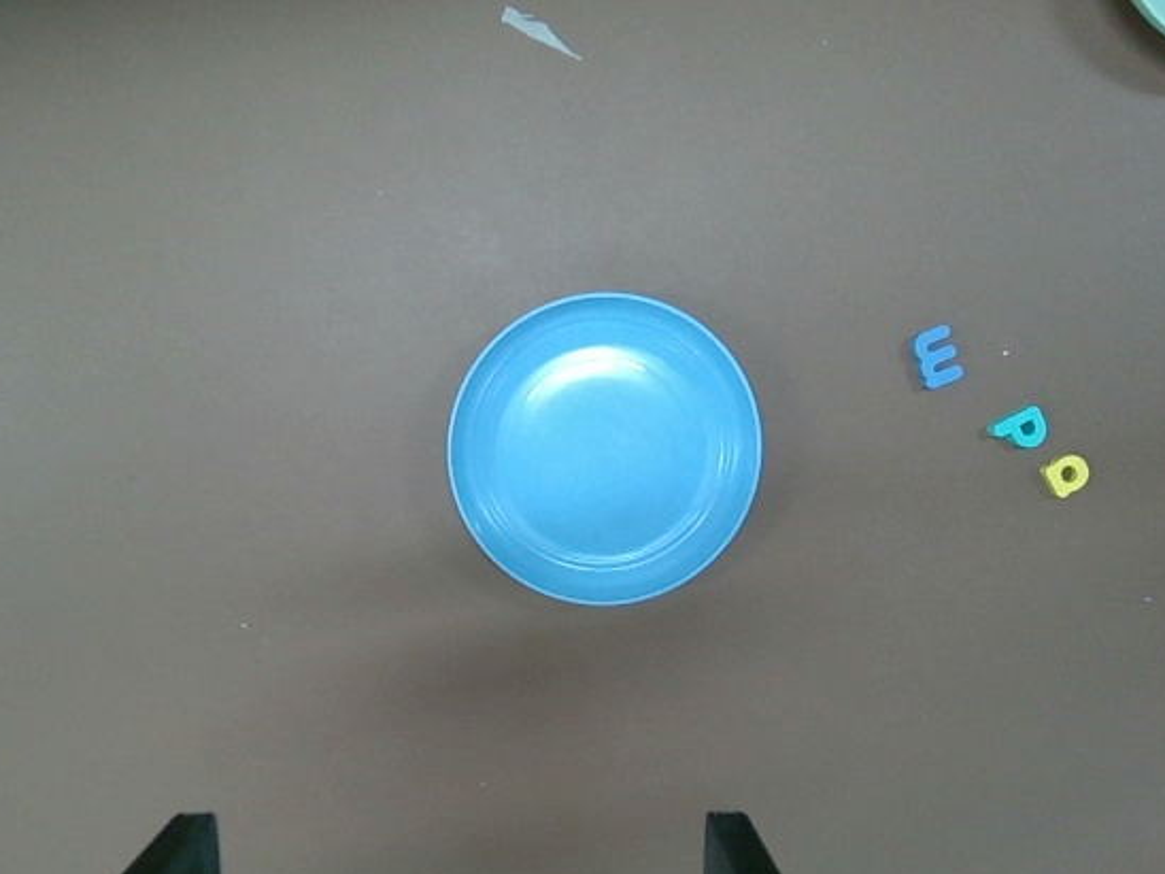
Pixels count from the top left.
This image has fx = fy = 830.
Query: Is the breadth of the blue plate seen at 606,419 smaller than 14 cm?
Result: No.
